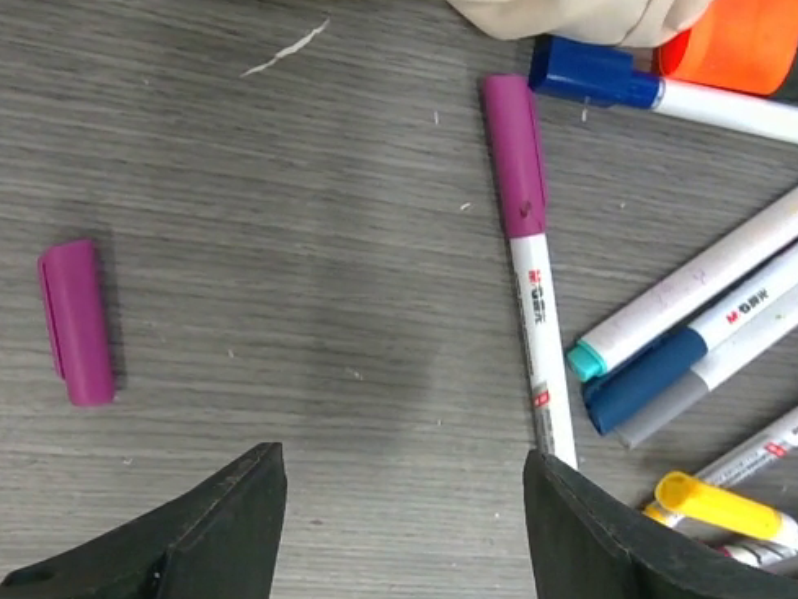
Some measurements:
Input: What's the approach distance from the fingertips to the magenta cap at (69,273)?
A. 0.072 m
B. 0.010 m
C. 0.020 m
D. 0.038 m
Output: D
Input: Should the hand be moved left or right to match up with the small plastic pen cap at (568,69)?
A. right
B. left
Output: A
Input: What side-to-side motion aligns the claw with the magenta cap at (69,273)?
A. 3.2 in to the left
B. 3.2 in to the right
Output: A
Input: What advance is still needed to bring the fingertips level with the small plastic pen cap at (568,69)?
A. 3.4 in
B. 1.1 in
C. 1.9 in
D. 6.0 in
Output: A
